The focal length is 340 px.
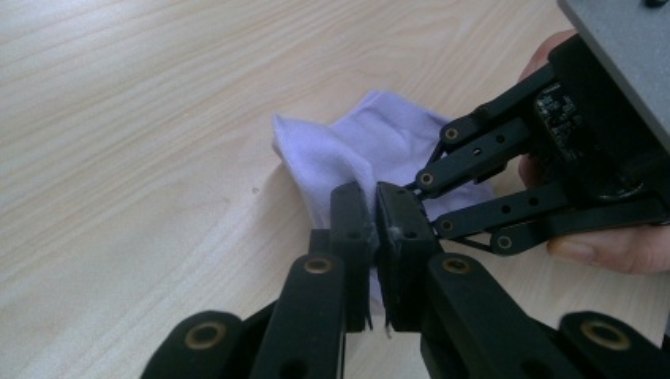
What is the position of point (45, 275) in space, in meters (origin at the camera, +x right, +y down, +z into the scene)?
(-0.116, 0.034, 0.136)

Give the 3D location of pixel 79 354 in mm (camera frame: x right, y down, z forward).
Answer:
(-98, 63, 130)

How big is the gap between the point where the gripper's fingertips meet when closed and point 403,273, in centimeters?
3.9

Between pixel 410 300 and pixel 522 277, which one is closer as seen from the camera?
pixel 410 300

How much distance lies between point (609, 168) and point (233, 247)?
155mm

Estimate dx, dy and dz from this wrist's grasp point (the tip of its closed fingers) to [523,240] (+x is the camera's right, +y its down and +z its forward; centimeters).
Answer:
(6.3, 1.2, 1.8)

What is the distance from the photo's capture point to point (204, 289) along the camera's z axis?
0.15 metres

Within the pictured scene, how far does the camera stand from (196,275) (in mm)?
153

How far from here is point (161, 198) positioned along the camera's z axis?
161 millimetres

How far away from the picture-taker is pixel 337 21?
9.48 inches

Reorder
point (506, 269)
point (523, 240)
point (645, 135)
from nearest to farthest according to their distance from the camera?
point (645, 135) → point (523, 240) → point (506, 269)

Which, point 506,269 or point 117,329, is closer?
point 117,329

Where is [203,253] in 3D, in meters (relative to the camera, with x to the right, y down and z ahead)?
(-0.060, 0.029, 0.157)

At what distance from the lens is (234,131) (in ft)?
0.61

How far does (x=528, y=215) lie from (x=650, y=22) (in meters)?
0.07

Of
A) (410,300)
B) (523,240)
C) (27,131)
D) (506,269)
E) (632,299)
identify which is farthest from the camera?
(632,299)

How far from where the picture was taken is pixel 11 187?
14.5 cm

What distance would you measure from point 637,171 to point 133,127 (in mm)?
208

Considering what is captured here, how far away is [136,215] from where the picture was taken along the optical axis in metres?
0.15

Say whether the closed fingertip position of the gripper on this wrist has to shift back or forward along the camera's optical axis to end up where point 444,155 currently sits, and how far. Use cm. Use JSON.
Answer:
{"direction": "forward", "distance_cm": 4.6}

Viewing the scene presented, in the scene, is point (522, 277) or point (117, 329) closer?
point (117, 329)

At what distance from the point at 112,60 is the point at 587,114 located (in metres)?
0.22

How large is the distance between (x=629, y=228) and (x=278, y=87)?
0.584 ft

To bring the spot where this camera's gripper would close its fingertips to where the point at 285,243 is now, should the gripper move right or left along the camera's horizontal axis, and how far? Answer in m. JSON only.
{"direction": "left", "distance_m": 0.034}

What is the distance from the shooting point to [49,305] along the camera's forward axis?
0.13 metres

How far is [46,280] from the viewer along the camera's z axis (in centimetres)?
13.6

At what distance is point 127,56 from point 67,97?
3.7cm
